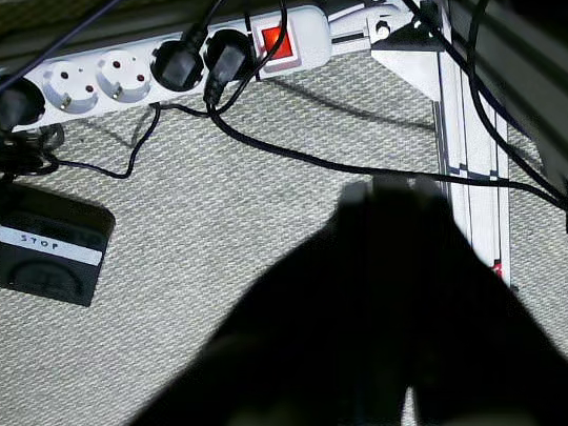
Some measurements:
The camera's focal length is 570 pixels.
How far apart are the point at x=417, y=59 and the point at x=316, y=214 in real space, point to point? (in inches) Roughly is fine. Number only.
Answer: 8
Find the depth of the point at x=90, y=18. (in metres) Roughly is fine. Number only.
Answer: 0.54
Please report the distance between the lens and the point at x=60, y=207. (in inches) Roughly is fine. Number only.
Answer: 26
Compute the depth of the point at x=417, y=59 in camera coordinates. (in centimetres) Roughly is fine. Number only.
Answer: 55
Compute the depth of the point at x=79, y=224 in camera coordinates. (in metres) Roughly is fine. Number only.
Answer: 0.65
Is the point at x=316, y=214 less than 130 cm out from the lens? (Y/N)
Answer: Y.
